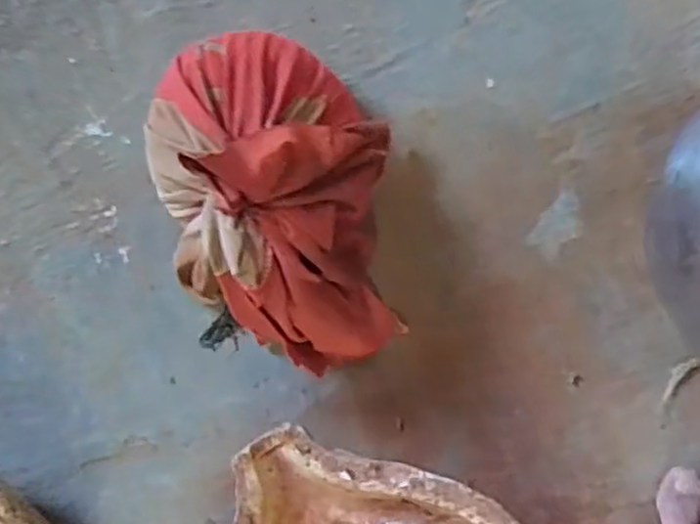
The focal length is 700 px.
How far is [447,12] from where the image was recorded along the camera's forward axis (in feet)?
1.727

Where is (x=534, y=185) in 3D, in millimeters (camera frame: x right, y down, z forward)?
(141, -59, 536)

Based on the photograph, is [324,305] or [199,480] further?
[199,480]

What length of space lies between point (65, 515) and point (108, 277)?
8.44 inches

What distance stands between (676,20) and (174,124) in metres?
0.374

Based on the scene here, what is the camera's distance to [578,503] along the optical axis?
56.8 centimetres

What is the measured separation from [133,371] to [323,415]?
161 mm

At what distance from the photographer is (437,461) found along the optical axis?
0.572 m

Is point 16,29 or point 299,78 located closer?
point 299,78

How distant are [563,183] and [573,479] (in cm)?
23.8

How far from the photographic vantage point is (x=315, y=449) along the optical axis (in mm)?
534

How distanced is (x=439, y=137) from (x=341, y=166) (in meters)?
0.082

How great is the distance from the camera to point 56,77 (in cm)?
55.0

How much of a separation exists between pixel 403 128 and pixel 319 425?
0.251 m

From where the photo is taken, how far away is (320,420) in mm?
579

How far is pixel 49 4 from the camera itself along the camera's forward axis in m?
0.545

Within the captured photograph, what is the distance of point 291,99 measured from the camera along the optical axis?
49.0cm

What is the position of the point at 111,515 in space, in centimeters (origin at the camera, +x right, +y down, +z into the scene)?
(-20.6, 21.9, 60.7)

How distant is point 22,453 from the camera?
602 mm

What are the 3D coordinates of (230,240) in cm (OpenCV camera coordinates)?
(-7.9, -1.4, 46.0)

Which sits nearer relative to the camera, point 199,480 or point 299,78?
point 299,78
